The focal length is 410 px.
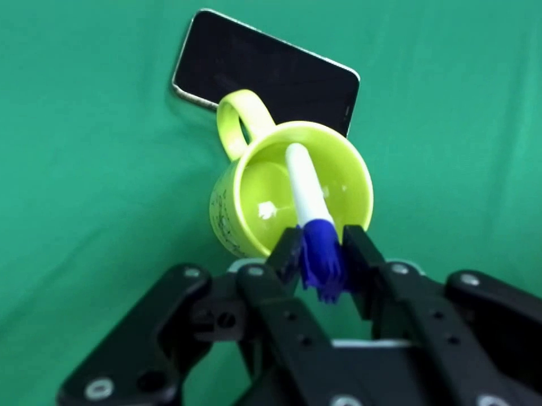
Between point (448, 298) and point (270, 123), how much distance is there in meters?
0.15

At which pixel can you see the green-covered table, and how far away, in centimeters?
(52,113), 28.5 centimeters

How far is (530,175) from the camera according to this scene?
0.41 m

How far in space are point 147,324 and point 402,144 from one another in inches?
12.56

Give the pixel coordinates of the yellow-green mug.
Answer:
[225, 216]

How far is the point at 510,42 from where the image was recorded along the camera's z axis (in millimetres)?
422

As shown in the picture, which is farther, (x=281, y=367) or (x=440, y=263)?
(x=440, y=263)

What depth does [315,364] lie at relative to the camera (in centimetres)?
8.0

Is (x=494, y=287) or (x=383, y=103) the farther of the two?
(x=383, y=103)

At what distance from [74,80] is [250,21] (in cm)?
14.7

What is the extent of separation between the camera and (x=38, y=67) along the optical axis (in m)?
0.29

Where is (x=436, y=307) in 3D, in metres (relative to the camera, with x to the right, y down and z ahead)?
(0.040, 0.025, 0.103)

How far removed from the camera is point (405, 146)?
372 mm

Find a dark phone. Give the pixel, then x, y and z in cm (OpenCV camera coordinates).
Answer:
(266, 68), at (-0.4, -10.8, 33.2)

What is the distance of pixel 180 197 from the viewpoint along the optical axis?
307mm

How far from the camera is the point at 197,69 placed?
0.31 metres

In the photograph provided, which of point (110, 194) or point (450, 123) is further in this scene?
point (450, 123)

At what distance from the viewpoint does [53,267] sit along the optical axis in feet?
0.90

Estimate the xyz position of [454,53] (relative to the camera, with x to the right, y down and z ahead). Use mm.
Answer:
(171, -140, 399)

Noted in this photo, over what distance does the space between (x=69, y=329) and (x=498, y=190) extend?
38.2 centimetres
